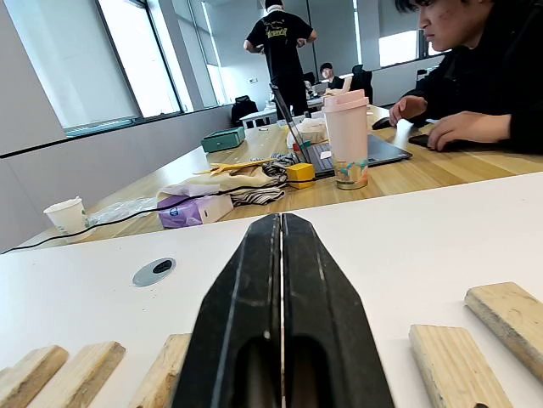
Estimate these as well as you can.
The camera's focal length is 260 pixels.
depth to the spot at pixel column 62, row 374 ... 8.5 in
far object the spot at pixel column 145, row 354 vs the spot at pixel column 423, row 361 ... the spot at pixel column 145, row 354
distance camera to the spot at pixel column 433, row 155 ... 23.2 in
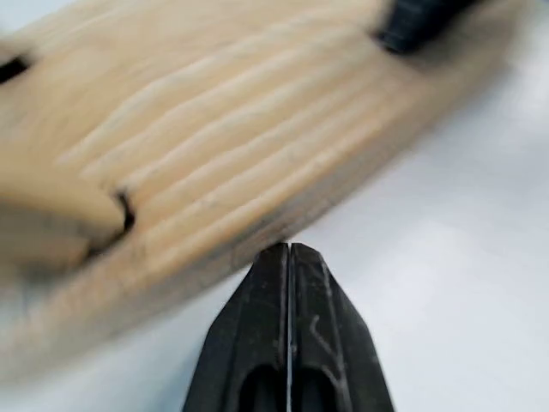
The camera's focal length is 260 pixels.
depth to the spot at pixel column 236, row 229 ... 3.0 in
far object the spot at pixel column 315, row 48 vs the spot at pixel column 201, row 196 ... the spot at pixel column 315, row 48
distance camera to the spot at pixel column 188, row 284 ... 3.0 in
